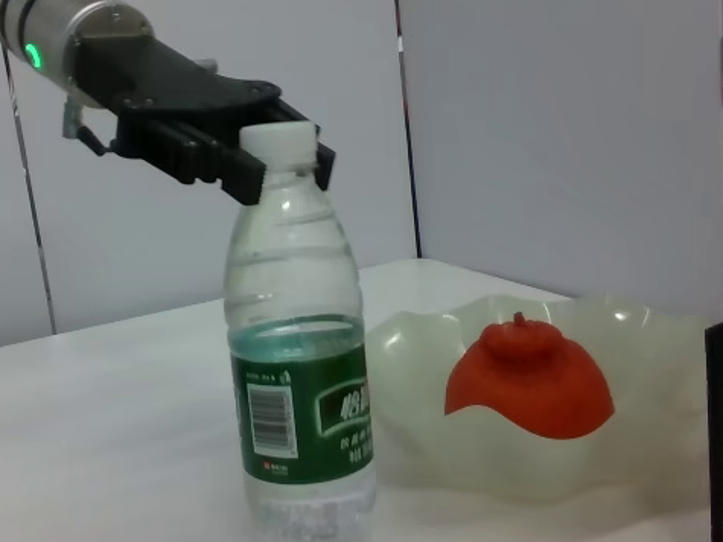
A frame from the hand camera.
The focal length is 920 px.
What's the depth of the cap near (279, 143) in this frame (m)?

~0.394 m

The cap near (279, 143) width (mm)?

~20 mm

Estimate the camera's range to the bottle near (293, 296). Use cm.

~38.7 cm

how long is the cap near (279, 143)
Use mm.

~32 mm

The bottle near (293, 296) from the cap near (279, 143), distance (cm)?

~6.6 cm

